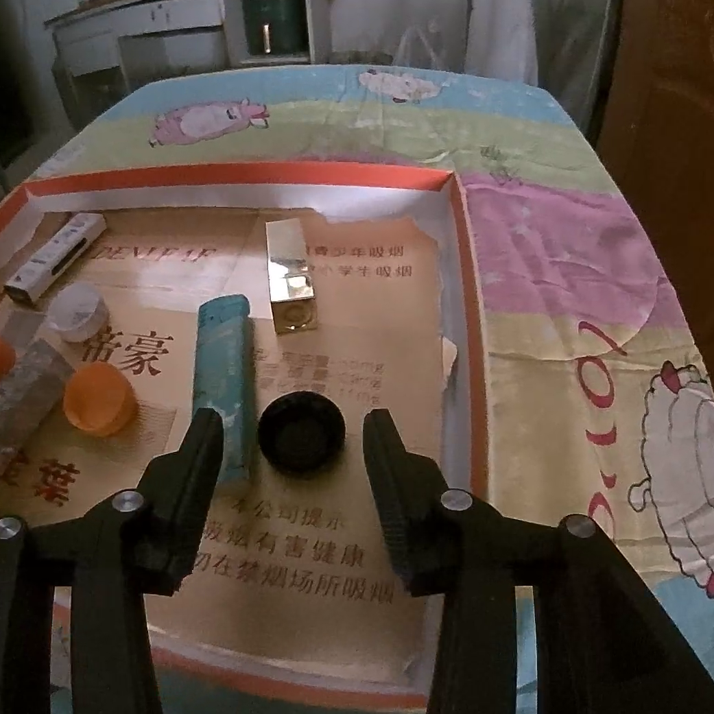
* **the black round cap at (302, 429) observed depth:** 0.14 m
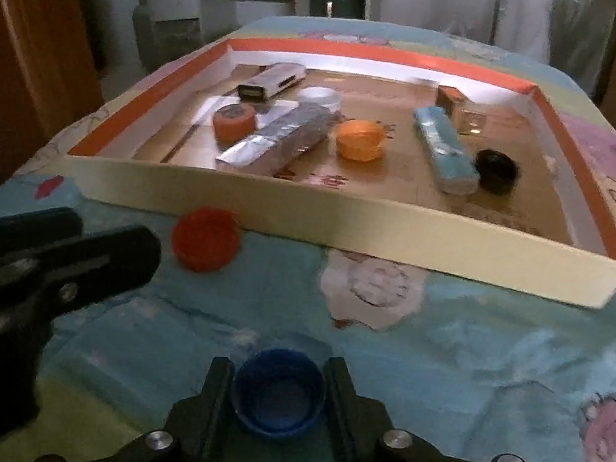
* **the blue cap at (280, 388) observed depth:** 0.12 m
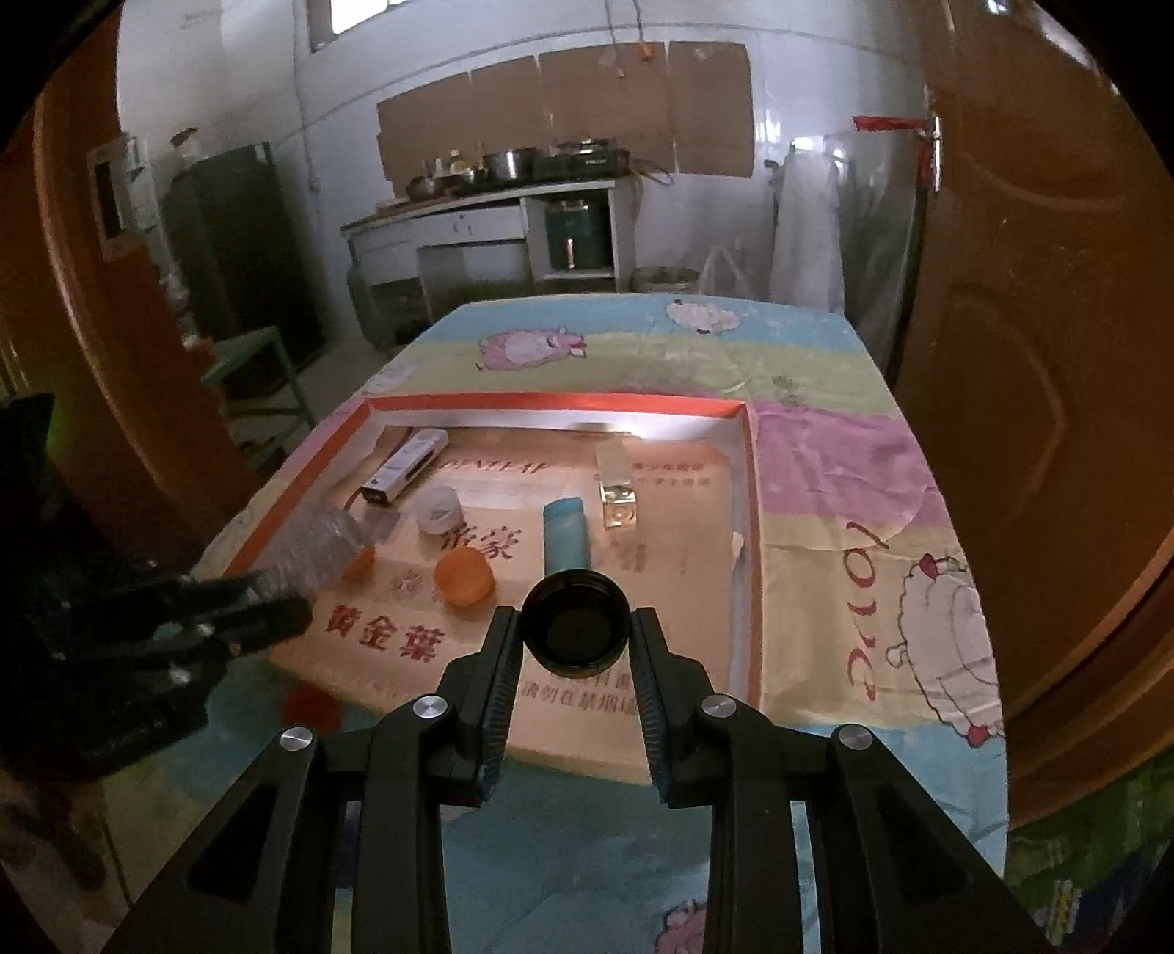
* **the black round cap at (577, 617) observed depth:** 0.12 m
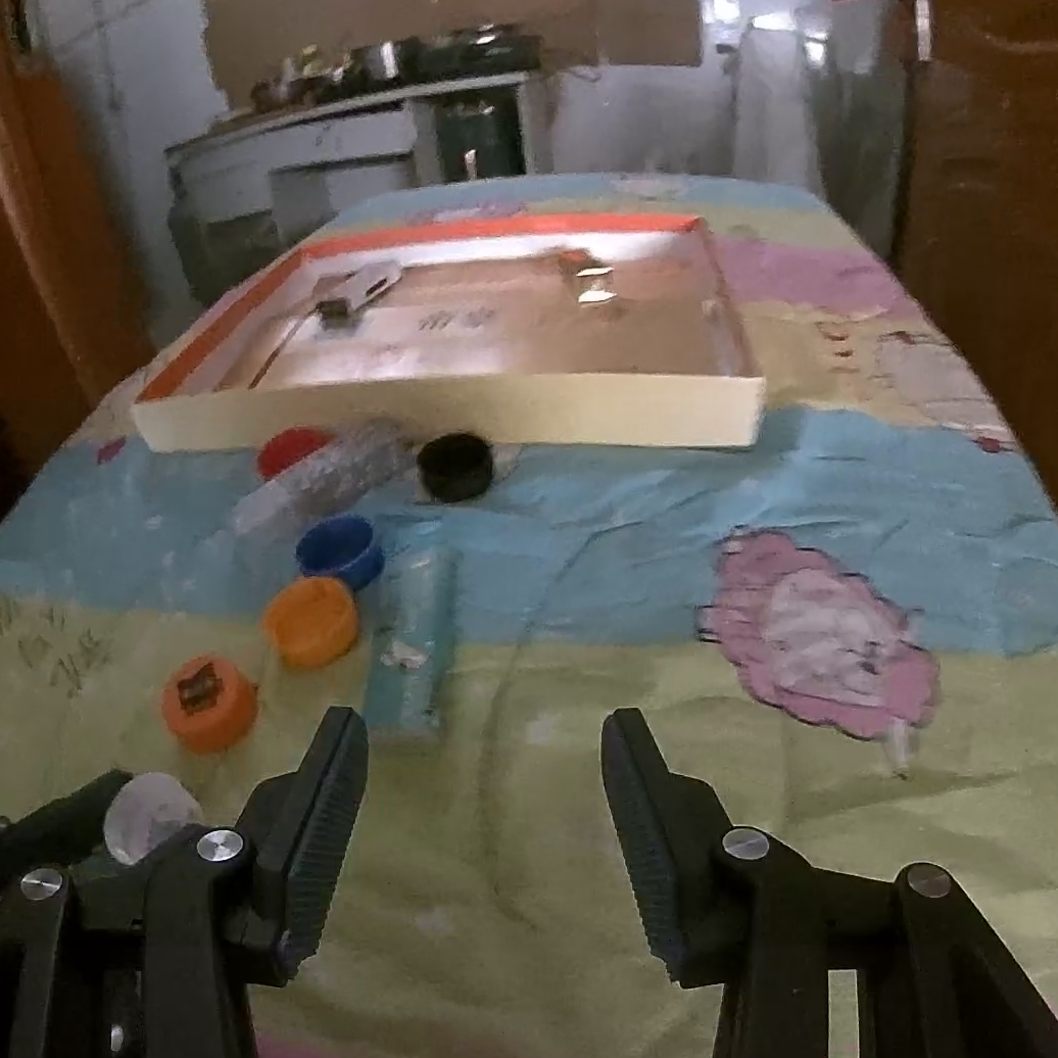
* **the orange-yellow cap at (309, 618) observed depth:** 0.20 m
